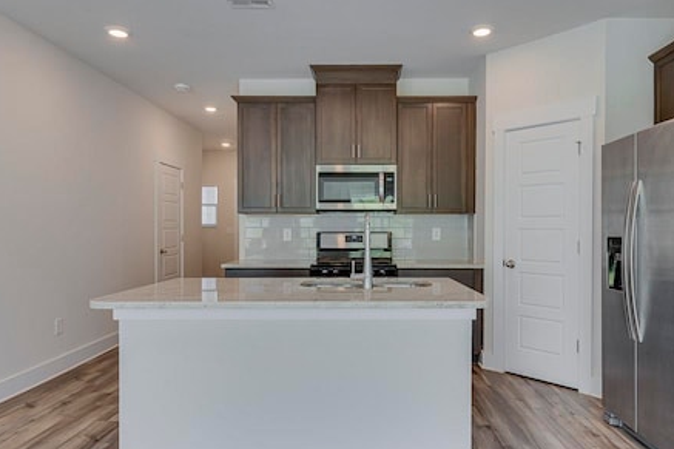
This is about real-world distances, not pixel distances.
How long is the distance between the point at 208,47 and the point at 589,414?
381cm

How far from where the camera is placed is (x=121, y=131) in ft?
17.3

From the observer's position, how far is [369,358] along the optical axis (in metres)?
2.31

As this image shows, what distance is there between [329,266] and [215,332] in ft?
7.81

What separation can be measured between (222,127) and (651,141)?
576 cm

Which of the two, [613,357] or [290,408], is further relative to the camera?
[613,357]

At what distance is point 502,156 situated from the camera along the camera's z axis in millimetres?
4229

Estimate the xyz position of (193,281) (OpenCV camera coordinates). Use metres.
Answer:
(-0.80, 0.32, 2.86)

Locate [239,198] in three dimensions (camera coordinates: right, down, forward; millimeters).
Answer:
(-912, -240, 4877)

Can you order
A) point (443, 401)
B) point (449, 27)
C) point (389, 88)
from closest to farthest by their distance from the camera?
point (443, 401) < point (449, 27) < point (389, 88)

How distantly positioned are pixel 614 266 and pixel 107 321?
4290 millimetres

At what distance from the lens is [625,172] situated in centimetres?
281

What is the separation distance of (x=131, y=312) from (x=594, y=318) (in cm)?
305

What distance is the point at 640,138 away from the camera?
8.79ft

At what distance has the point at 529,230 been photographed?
4.03m

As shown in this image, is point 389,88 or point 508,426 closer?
point 508,426

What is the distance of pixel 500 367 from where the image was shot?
13.8ft

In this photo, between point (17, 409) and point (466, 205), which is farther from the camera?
point (466, 205)

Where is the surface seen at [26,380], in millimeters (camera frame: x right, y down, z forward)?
(-2240, 1129, 3685)

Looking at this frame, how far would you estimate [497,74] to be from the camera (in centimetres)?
434

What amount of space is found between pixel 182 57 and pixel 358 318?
10.3ft

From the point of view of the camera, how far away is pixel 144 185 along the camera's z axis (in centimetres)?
577

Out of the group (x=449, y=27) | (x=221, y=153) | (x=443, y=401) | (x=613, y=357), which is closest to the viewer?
(x=443, y=401)
